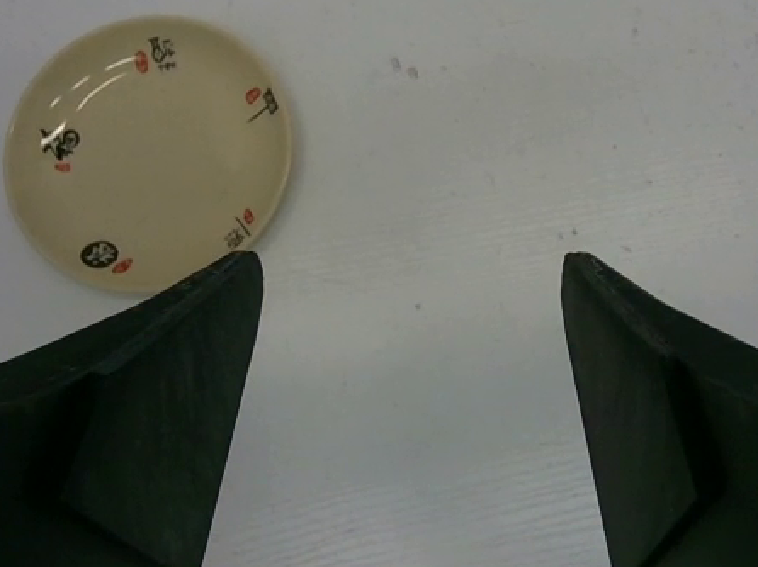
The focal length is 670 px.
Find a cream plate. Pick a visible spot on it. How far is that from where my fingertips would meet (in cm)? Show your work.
Where the fingertips would meet: pixel (408, 267), depth ~ 14.9 cm
Cream plate: pixel (150, 151), depth ~ 36.0 cm
Forward = object depth - fingertip depth = 36.0 - 14.9 = 21.1 cm
Right of the fingertips ~ -14.9 cm
Down from the fingertips ~ -3.9 cm
Straight-line distance = sqrt(forward**2 + right**2 + down**2) = sqrt(21.1**2 + (-14.9)**2 + (-3.9)**2) = 26.1 cm
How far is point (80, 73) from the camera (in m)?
0.361
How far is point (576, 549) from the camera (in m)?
0.333
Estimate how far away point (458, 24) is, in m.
0.384
